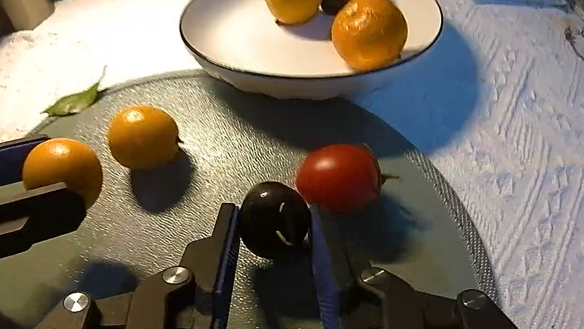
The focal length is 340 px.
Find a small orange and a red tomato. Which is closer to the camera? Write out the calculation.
Small orange: pixel (369, 32), depth ≈ 16.7 cm
Red tomato: pixel (338, 177), depth ≈ 12.3 cm
Compare the depths: 12.3 < 16.7
Answer: red tomato
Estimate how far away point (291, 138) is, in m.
0.17
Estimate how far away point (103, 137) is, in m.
0.19
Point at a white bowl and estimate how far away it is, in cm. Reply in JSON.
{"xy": [230, 30], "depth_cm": 24.1}
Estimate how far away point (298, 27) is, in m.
0.23
